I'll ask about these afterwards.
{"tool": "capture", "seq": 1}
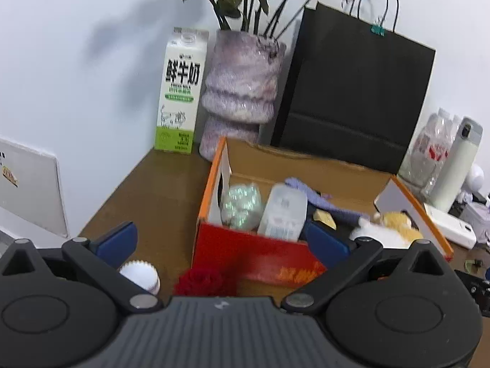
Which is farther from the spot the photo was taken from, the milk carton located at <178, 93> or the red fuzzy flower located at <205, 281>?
milk carton
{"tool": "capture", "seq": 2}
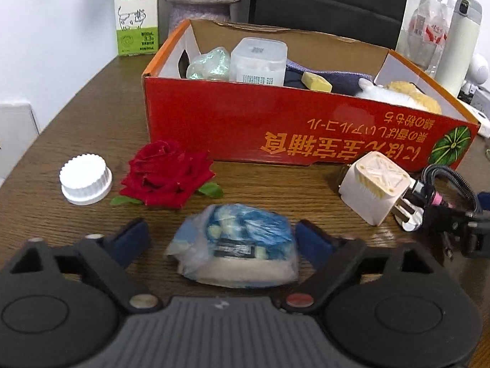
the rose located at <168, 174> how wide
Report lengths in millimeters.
50
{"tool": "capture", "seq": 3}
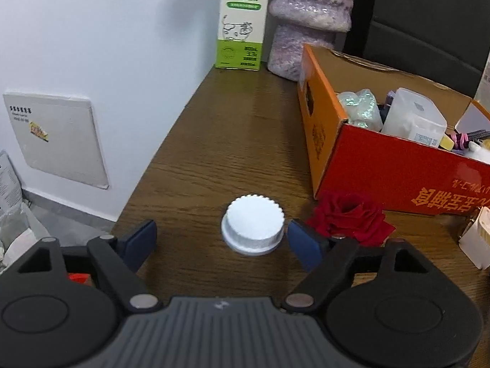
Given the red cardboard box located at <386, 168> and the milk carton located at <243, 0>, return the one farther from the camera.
milk carton
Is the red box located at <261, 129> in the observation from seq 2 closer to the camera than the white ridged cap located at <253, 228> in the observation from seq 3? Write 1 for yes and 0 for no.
0
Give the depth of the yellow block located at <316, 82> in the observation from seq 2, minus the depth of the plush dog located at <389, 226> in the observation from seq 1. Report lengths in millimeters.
-90
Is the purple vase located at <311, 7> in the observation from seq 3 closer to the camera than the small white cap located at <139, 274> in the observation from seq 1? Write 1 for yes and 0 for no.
0
